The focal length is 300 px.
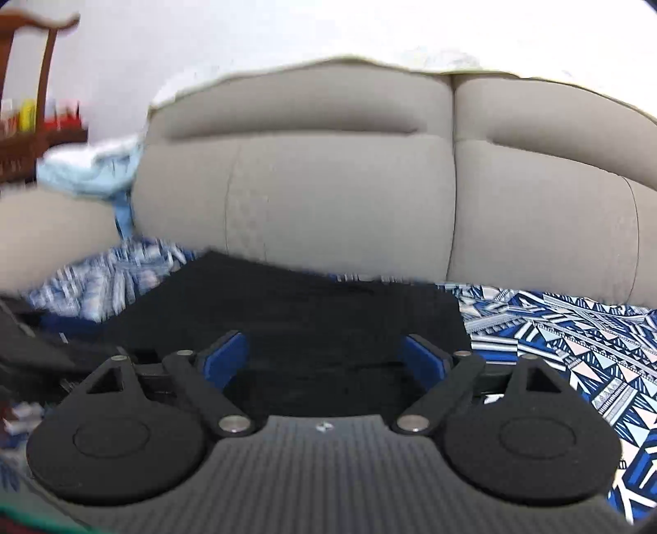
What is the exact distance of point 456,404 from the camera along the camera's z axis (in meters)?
0.065

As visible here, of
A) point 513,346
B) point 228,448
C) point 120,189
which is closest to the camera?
point 228,448

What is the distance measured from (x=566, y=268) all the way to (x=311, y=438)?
51.5 cm

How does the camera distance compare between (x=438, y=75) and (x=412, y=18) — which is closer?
(x=438, y=75)

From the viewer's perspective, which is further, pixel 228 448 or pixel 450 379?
pixel 450 379

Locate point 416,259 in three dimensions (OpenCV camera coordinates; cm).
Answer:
(13.9, -0.9, 46.0)

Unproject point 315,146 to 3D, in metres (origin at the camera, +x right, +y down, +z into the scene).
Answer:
(-0.017, -0.198, 0.487)

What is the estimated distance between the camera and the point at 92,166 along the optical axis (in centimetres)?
58.0

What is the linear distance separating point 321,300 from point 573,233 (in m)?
0.426

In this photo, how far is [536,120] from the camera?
404mm

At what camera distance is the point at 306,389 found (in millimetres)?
169

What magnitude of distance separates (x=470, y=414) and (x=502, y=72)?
0.600 metres

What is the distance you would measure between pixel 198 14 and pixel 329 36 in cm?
54.4

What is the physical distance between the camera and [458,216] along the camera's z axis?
45.0 centimetres

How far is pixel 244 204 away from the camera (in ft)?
1.627

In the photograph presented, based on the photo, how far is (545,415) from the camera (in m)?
0.050

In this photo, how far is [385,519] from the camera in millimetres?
34

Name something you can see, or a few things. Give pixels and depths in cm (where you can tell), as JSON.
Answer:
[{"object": "dark wooden shelf", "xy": [63, 136]}, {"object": "pants", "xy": [308, 304], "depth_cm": 27.7}, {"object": "patterned sheet", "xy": [575, 336], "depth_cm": 25.3}]
